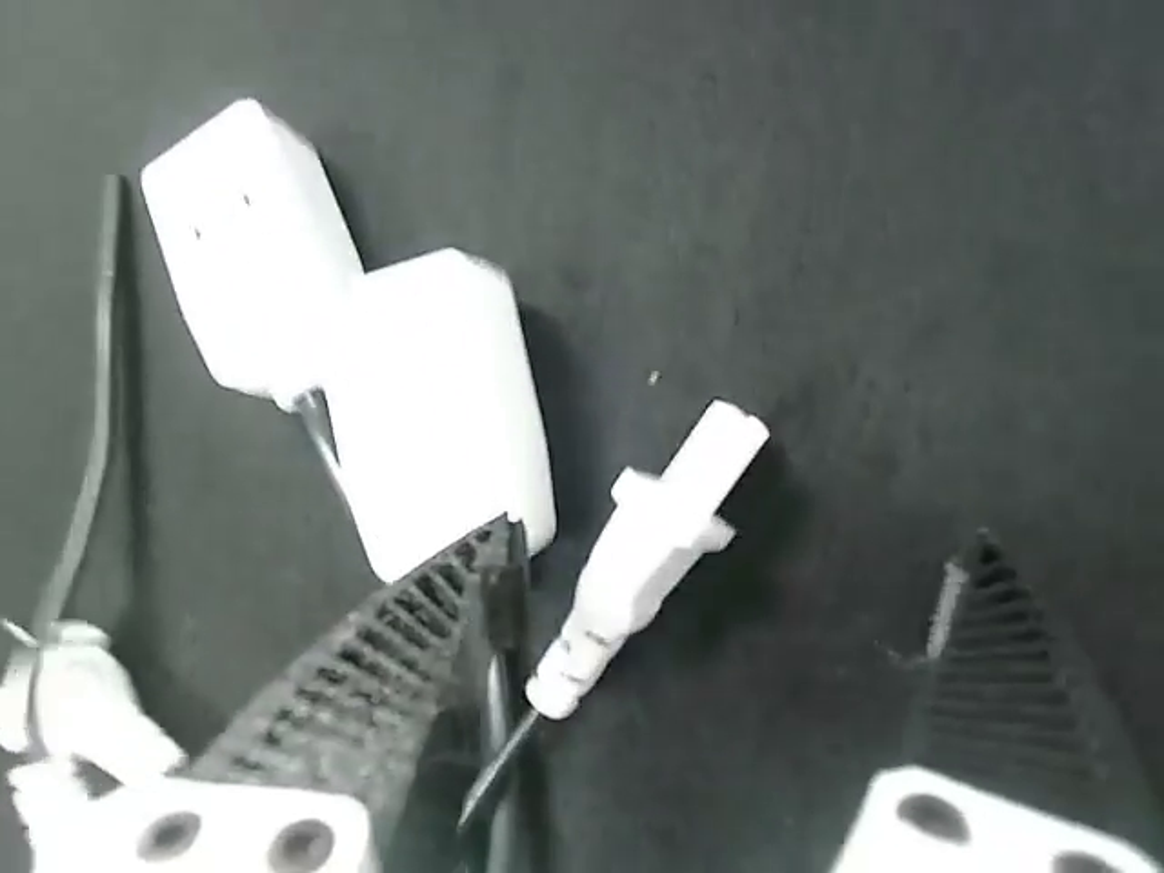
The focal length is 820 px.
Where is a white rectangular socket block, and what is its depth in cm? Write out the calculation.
Location: (260, 255)
Edges: (174, 289), (343, 221)
Size in the image = sqrt((343 - 174)^2 + (289 - 221)^2) = 182 px
True size: about 3.5 cm
Depth = focal length * true size / size in the image = 820 * 3.5 / 182 = 15.8 cm
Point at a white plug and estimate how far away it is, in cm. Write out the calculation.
Location: (664, 522)
Edges: (558, 633), (757, 418)
Size in the image = sqrt((757 - 558)^2 + (633 - 418)^2) = 293 px
True size: about 4.6 cm
Depth = focal length * true size / size in the image = 820 * 4.6 / 293 = 12.9 cm
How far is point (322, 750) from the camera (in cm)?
8.3
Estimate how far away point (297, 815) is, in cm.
7.3
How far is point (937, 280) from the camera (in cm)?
12.7
